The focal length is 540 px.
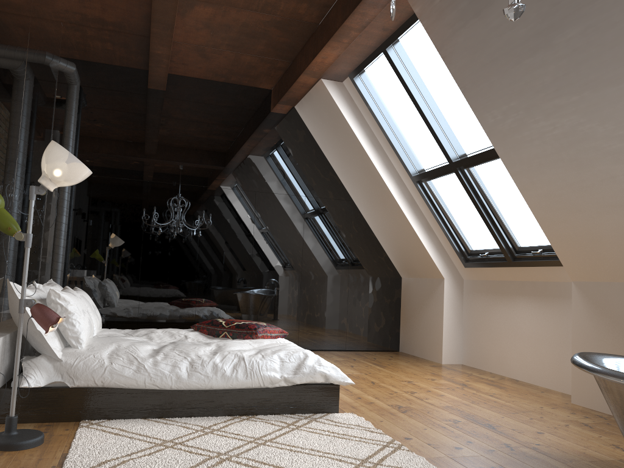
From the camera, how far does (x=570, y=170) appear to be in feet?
12.6

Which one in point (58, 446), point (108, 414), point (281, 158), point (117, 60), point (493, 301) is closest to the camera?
point (58, 446)

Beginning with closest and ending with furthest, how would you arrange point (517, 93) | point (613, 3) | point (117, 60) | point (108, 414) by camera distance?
point (613, 3), point (108, 414), point (517, 93), point (117, 60)

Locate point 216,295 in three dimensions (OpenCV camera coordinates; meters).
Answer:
(-1.18, 0.76, 6.67)

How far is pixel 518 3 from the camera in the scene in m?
1.76

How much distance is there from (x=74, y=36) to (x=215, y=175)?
2.16m

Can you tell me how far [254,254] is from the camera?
6.85 meters

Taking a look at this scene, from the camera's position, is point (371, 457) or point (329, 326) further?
point (329, 326)

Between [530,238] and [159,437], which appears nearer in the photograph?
[159,437]

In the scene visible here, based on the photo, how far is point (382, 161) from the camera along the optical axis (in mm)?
6275

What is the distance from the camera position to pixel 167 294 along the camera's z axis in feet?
21.3

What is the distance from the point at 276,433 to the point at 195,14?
3.91 metres

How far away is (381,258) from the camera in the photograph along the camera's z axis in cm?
738

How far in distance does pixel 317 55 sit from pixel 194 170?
2312 mm

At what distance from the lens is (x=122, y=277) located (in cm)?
636

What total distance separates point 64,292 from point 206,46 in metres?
3.41

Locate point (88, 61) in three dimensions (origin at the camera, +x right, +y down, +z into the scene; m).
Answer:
(-2.65, -2.05, 6.40)

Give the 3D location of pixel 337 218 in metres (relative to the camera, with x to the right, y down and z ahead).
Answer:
(0.35, -0.21, 7.23)

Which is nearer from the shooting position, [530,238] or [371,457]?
[371,457]

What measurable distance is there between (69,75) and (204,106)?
63.1 inches

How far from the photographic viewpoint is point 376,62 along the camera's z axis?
5530 mm

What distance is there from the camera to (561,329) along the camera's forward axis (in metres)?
4.95

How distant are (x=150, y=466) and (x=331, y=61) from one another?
409 centimetres
